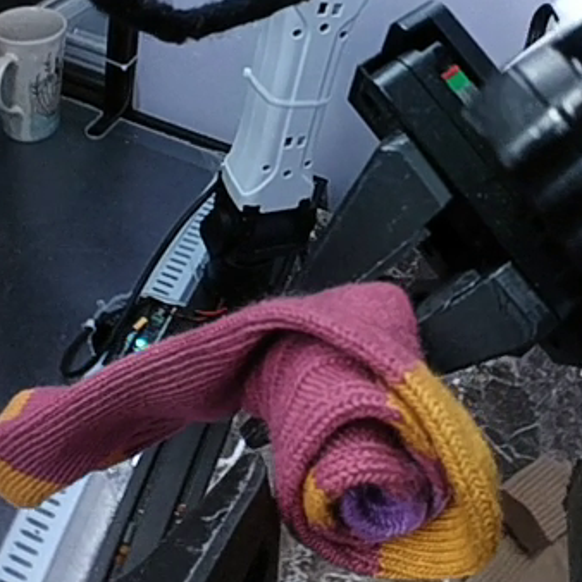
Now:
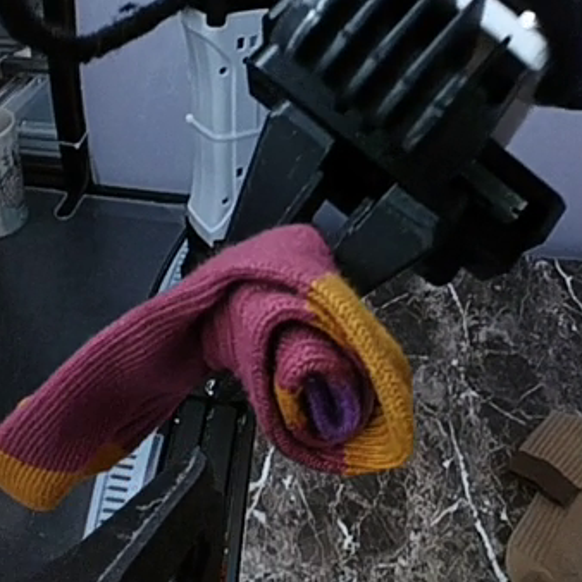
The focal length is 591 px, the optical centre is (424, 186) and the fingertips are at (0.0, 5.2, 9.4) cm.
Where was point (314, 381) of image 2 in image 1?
[365, 489]
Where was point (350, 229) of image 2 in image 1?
[446, 302]
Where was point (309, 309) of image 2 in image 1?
[393, 406]
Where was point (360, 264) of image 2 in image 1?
[449, 343]
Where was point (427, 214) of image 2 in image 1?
[537, 304]
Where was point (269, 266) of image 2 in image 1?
[355, 336]
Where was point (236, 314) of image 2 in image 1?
[295, 379]
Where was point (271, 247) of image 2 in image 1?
[358, 310]
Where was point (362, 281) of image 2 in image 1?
[447, 363]
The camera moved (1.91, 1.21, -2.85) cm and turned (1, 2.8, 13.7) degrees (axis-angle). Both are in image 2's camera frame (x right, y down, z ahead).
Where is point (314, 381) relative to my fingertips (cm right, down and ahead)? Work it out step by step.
In image 1: (365, 489)
Lens distortion: too large to triangulate
Estimated depth ≈ 10.7 cm
Right of the camera ≈ -2.1 cm
Down from the camera ≈ 3.7 cm
Offset = (right, down, depth) - fingertips = (-2.1, 3.7, 10.7) - (0.0, 5.2, 9.4) = (-2.1, -1.5, 1.3) cm
Between the fingers? no
